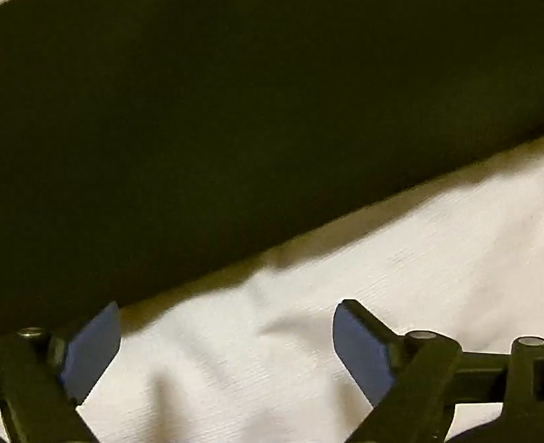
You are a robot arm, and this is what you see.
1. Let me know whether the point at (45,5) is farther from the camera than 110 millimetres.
Yes
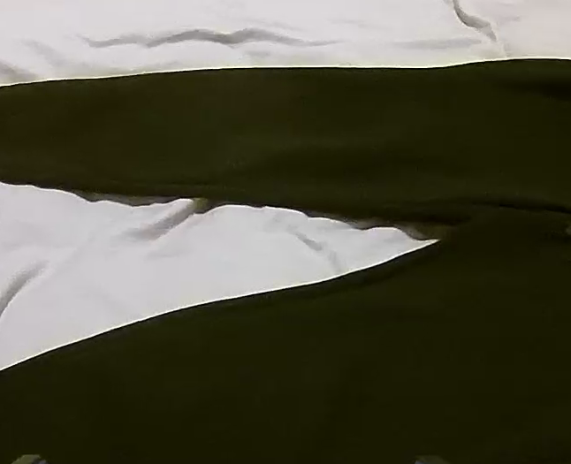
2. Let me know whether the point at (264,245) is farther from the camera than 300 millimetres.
Yes
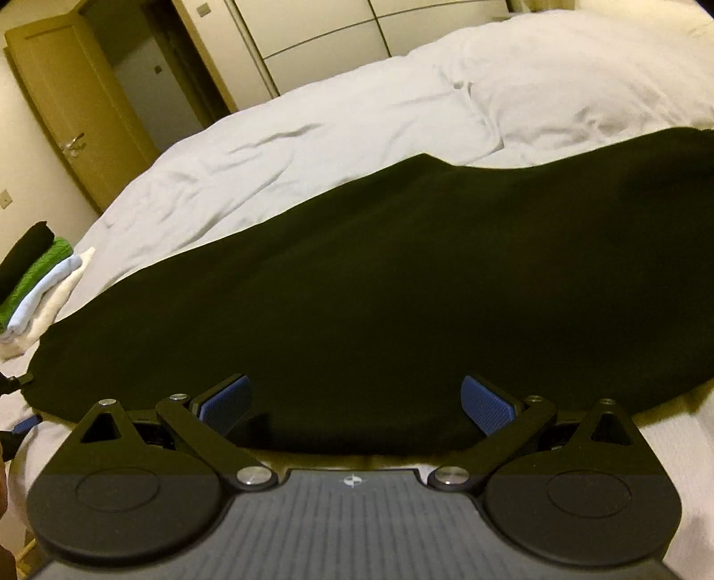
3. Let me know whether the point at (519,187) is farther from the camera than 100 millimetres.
Yes
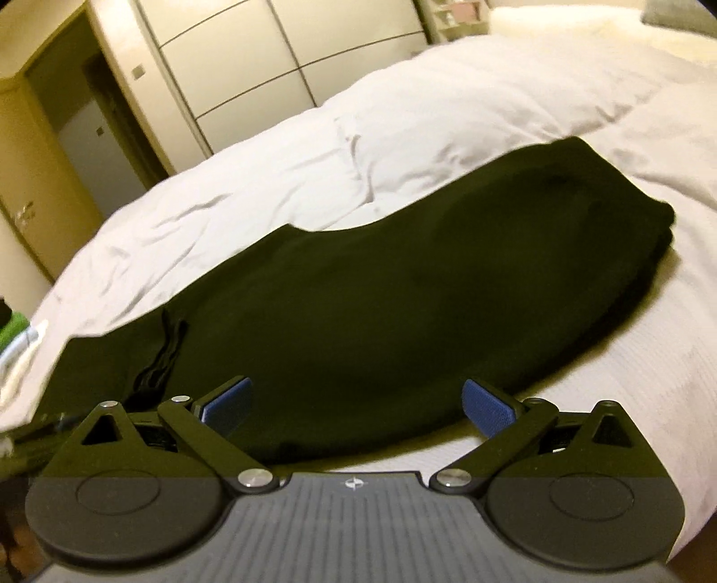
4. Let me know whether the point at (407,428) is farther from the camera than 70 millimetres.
Yes
